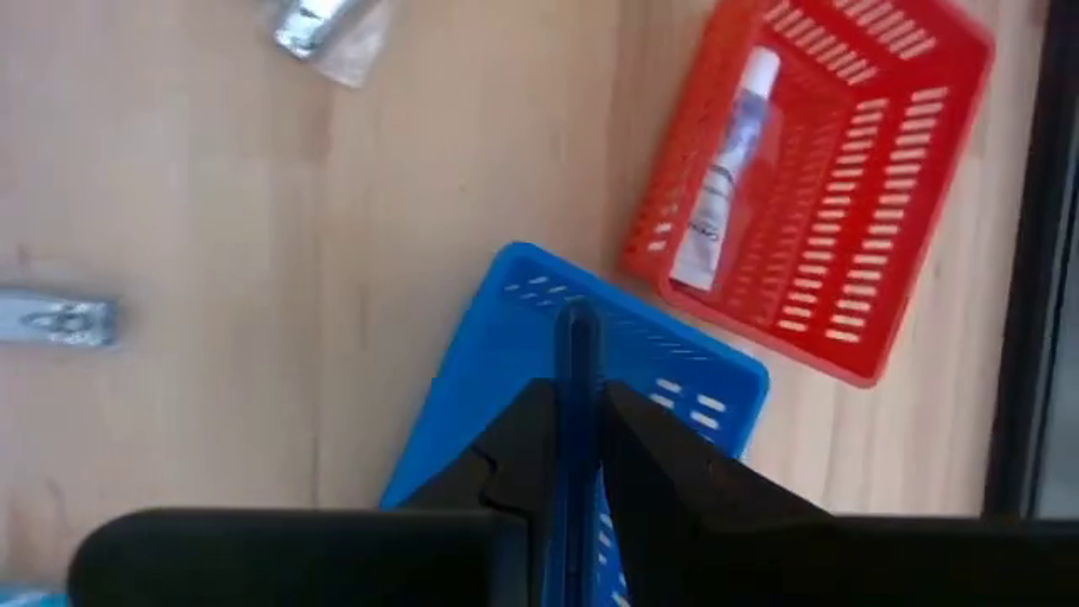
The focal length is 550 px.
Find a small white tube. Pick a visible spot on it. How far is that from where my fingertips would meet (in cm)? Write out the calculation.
Where the fingertips would meet: at (589, 399), depth ~ 10.9 cm
Small white tube: at (695, 268), depth ~ 23.8 cm
Ahead = object depth - fingertip depth = 23.8 - 10.9 = 12.9 cm
Right of the fingertips ~ 5.9 cm
Down from the fingertips ~ -3.5 cm
Straight-line distance = sqrt(ahead**2 + right**2 + down**2) = sqrt(12.9**2 + 5.9**2 + (-3.5)**2) = 14.6 cm
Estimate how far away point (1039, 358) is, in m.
0.315
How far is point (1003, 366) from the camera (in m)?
0.334
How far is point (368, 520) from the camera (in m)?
0.035
